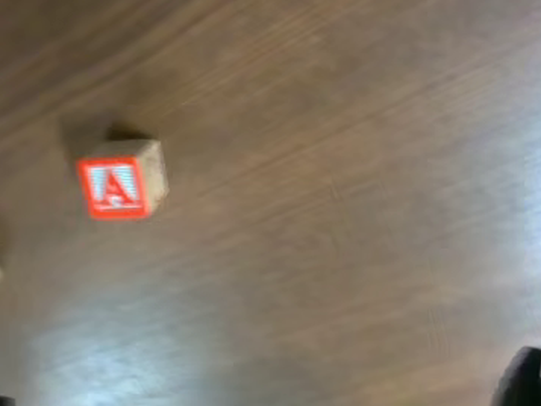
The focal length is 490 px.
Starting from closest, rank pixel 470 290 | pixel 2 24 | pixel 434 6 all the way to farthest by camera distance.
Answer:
1. pixel 434 6
2. pixel 2 24
3. pixel 470 290

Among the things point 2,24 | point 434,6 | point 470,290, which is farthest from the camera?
point 470,290

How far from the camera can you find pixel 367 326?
0.283 metres

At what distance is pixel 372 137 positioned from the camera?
0.241 metres

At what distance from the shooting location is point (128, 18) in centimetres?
23.1

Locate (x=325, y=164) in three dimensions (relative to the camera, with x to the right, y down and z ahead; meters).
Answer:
(0.026, -0.019, 0.248)

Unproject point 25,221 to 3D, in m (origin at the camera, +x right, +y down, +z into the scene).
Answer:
(-0.146, 0.011, 0.281)

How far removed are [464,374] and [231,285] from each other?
0.474ft

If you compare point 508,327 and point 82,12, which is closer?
point 82,12

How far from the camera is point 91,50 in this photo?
23.8cm

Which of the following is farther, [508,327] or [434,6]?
[508,327]

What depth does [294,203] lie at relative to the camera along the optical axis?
258 mm

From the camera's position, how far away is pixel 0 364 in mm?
331

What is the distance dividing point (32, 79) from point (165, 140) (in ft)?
0.249

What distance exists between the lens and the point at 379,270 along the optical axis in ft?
0.878

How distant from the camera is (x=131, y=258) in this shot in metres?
0.282

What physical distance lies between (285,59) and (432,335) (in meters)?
0.171

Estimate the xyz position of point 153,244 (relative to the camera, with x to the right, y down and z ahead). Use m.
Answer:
(-0.067, 0.024, 0.277)

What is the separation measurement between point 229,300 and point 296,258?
0.049m

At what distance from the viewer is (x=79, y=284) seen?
0.294 m

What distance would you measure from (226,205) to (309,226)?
0.045 metres

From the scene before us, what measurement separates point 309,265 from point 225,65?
0.114 metres
